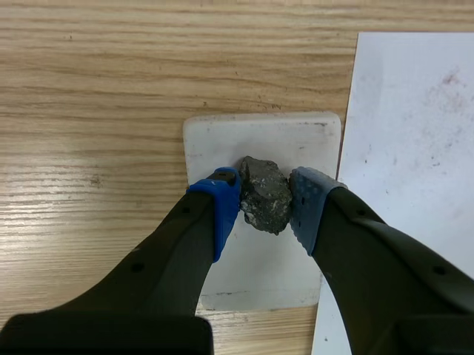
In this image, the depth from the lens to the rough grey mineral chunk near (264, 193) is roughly 5.0 inches.
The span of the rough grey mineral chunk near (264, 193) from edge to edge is 0.9 inches.
